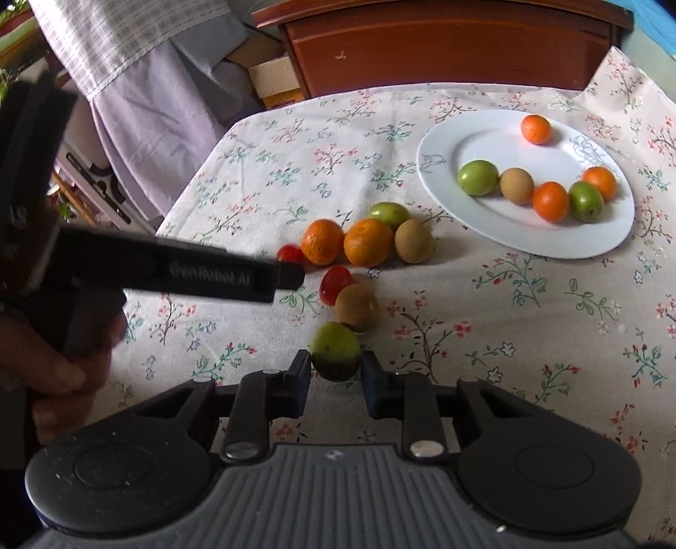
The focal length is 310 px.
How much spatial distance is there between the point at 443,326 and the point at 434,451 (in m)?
0.132

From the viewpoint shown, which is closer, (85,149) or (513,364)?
(513,364)

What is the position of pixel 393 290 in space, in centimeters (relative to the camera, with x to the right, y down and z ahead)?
(3.9, 0.4, 20.5)

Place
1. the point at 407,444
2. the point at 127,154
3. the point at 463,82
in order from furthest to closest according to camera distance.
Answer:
1. the point at 127,154
2. the point at 463,82
3. the point at 407,444

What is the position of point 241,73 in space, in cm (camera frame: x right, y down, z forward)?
(-18.1, -41.2, 49.4)

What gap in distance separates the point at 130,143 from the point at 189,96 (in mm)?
175

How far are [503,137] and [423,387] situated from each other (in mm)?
288

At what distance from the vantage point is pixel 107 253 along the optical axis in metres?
0.088

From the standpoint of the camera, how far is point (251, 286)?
0.133m

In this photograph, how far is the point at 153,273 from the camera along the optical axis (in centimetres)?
10.1

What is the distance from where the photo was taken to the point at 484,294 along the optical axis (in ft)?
0.606

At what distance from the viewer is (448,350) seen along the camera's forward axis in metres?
0.171

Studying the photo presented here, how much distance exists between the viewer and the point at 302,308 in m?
0.217

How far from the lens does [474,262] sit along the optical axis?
0.647 feet

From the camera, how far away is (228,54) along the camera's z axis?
480mm

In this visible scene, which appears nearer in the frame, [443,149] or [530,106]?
[443,149]

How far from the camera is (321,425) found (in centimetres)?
16.6

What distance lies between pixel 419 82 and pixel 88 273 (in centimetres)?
42.3

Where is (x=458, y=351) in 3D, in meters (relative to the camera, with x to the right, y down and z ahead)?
(0.072, 0.038, 0.169)

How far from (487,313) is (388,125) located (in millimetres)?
251

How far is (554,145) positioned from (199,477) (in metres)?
0.359

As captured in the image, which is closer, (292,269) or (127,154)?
(292,269)

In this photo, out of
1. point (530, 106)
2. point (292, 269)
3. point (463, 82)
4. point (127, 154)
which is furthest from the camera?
point (127, 154)
